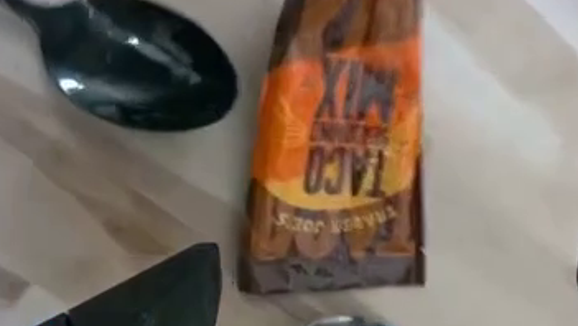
Find the distance between the surface at column 442, row 303 and the camera. Report lengths in cm. Digits only. -> 22.7
Less than 38 cm between the lens and the surface at column 127, row 112? -> Yes
Let me know the depth of the surface at column 160, row 102. Report lengths in cm. Digits only. -> 18.1
Looking at this photo, what's the depth of the surface at column 379, row 183 (cm)? Digits only. -> 21.1
I need the actual distance from the surface at column 157, row 158 to the surface at column 142, row 13, not the on-screen one. Report lengths in cm. Digits only. -> 5.0
How far is the surface at column 142, row 13 from me, looking through this camera (cm)? Digits only. -> 18.9
Give me the depth of the surface at column 157, row 158. Report lengths in cm. Digits only. -> 20.3
